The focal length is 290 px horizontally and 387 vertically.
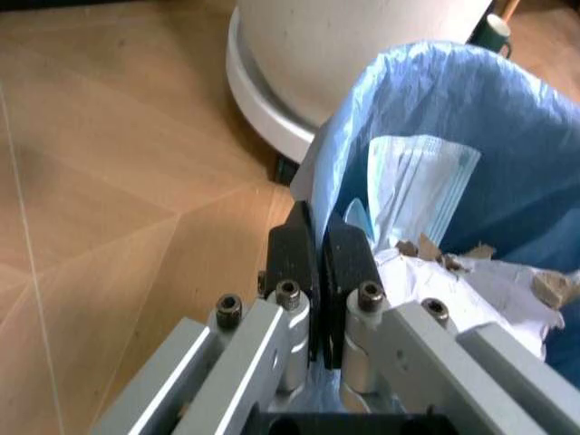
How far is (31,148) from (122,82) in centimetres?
17.8

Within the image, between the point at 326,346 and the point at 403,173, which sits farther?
the point at 403,173

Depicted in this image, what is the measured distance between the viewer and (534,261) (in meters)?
0.217

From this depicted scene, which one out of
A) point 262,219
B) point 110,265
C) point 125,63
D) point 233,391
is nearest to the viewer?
point 233,391

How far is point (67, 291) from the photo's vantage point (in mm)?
396

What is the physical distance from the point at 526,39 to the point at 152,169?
1.486m

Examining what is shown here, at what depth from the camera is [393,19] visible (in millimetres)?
338

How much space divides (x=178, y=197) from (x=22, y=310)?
231 millimetres

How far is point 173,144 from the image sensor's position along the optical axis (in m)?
0.536

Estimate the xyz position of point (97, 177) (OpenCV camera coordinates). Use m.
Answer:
(-0.313, -0.053, 0.472)

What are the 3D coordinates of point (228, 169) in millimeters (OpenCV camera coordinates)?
(-112, -72, 547)

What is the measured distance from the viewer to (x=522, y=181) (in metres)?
0.205

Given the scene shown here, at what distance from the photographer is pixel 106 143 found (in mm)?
500

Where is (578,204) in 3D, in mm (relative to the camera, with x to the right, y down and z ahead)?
(193, -8, 193)

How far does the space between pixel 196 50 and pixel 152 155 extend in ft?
0.803

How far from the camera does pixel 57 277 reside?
0.399 meters

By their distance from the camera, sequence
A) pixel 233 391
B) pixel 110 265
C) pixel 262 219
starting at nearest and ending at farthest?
pixel 233 391
pixel 110 265
pixel 262 219

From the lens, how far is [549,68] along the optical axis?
1.147 metres

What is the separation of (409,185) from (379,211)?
1.01 inches

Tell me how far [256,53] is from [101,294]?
0.352m

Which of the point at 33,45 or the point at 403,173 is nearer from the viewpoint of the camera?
the point at 403,173

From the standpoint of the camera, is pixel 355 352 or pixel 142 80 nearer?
pixel 355 352

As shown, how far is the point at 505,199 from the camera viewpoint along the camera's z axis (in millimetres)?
215
